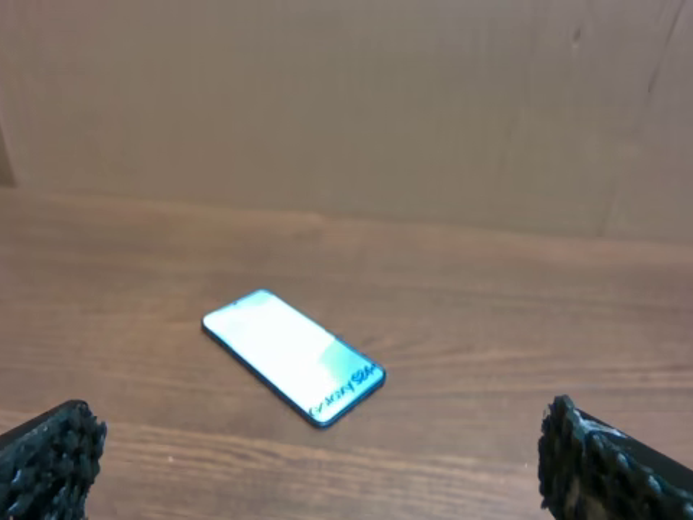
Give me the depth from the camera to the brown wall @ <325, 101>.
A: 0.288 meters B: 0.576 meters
B
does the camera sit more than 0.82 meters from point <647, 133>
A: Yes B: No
B
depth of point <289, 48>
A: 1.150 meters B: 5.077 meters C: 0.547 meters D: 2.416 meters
C
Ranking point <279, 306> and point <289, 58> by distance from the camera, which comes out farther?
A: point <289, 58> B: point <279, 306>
A
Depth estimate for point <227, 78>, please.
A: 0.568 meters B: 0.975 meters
A
